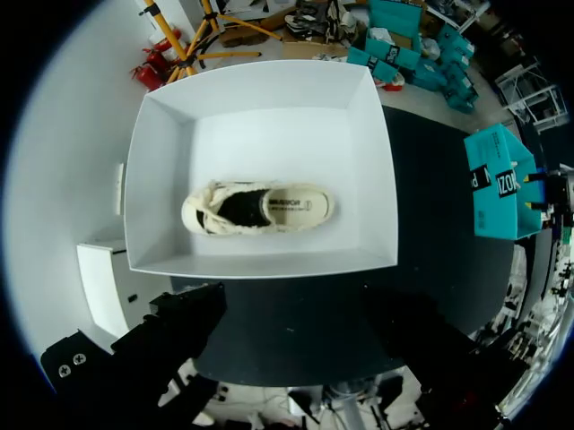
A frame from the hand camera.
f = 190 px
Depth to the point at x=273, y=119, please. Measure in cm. Roughly 34.1 centimeters from the viewpoint.
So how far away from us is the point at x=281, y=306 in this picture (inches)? Roughly 13.6 inches from the viewpoint.
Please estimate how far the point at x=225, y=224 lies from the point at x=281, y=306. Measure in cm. Roughly 20.1 centimeters in a straight line.
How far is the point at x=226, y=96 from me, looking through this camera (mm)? The camera is 275 millimeters from the point at x=226, y=96.
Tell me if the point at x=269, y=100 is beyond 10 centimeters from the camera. yes
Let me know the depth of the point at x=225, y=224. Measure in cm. That's 25.4 centimeters.
